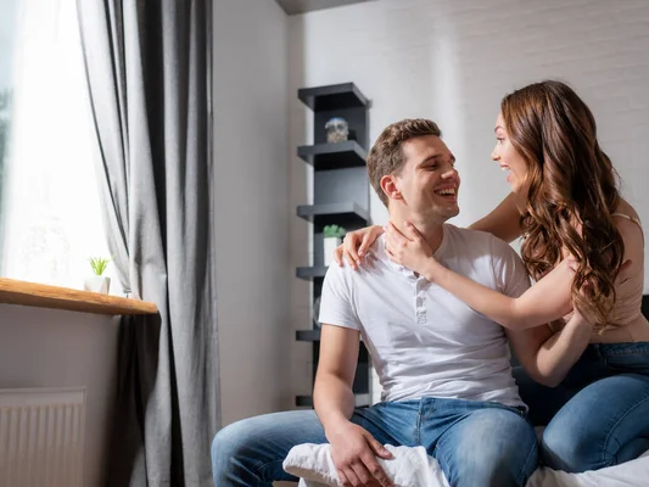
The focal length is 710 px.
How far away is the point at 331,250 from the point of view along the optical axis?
11.0ft

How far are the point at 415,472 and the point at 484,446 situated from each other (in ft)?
0.46

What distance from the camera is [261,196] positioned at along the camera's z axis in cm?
342

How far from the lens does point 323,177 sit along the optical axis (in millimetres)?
3653

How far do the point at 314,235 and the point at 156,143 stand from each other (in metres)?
1.30

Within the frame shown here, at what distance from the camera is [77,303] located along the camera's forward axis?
204 centimetres

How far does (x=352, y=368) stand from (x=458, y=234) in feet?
1.38

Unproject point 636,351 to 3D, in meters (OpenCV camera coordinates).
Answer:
(0.68, 0.24, 1.55)

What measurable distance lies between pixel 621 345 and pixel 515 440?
43 centimetres

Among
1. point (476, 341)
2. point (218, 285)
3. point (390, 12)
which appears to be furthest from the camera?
point (390, 12)

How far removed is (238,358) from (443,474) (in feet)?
6.22

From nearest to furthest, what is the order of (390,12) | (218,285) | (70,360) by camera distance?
(70,360), (218,285), (390,12)

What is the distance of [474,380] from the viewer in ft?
5.01

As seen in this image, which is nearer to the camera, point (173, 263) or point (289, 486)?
point (289, 486)

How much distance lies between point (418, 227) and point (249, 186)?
1690mm

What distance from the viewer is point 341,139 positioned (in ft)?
11.4

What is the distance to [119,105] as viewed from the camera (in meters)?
2.35

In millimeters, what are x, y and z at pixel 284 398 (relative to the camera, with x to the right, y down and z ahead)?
(-196, 756, 3484)

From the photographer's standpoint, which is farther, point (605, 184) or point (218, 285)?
point (218, 285)

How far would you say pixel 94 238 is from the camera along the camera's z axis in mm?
2435

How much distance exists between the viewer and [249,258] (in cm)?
326

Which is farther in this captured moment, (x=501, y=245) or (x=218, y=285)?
(x=218, y=285)

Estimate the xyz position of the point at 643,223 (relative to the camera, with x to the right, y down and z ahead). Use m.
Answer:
(1.37, -0.09, 3.05)
